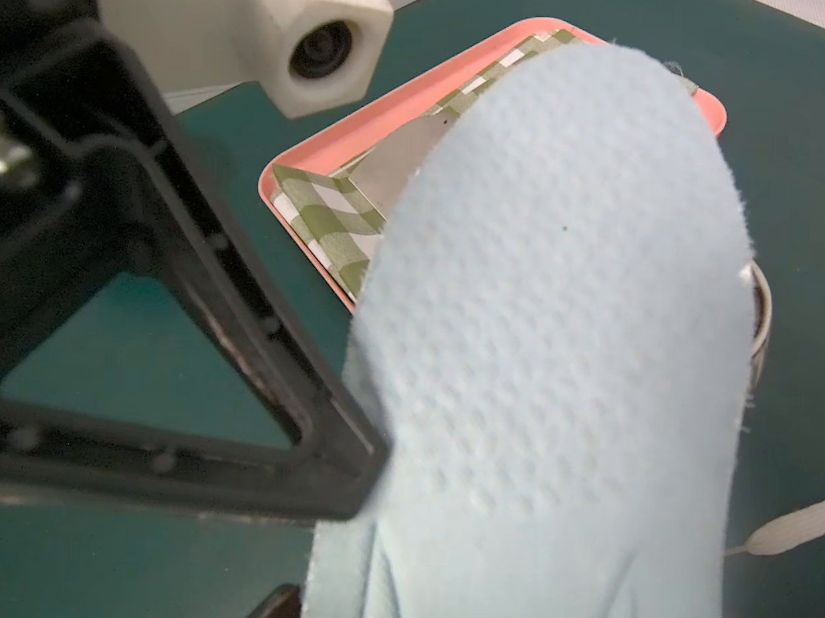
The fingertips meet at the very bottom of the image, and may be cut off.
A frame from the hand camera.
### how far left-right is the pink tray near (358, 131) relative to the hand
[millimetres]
Left 104 millimetres

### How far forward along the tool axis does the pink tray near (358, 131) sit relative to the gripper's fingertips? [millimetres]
About 365 millimetres

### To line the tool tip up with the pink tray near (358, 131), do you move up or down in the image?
Up

